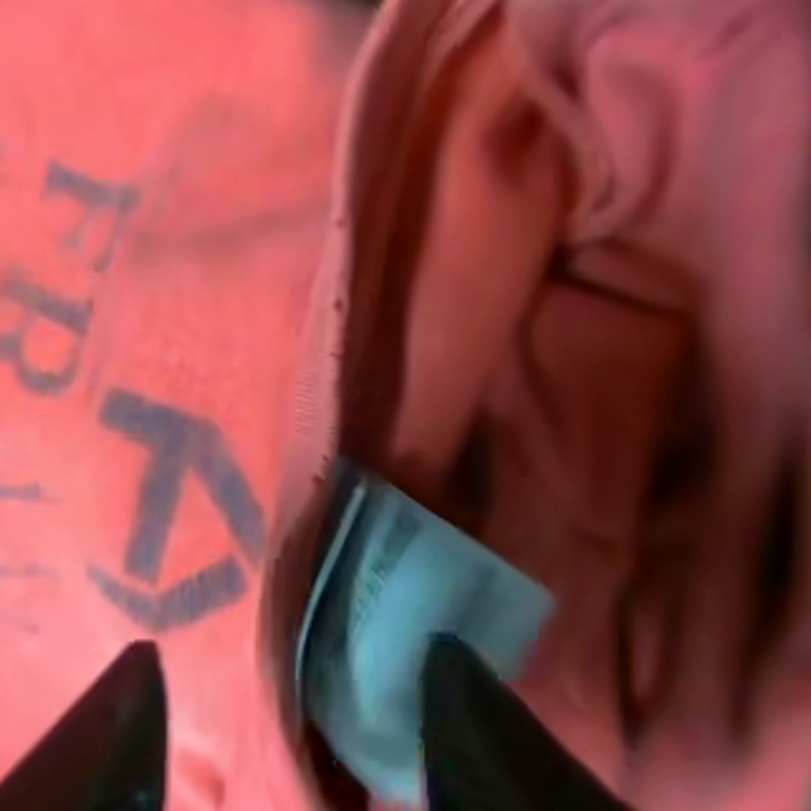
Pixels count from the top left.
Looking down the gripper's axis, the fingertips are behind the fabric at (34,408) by 5.2 centimetres.
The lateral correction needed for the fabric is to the left.
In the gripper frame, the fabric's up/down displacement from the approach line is 1.3 centimetres up.
